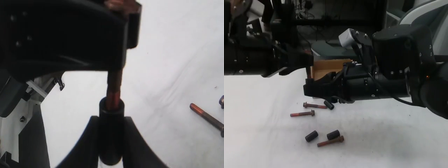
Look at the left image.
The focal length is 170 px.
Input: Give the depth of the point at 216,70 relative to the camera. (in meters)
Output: 0.247 m.
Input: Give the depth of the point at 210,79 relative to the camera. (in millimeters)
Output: 249 mm.
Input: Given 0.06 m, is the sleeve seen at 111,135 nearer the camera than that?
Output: No.
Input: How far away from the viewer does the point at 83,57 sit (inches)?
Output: 3.1 in.
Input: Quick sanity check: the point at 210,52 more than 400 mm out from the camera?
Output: No.
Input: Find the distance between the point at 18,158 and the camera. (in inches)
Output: 19.0 in.
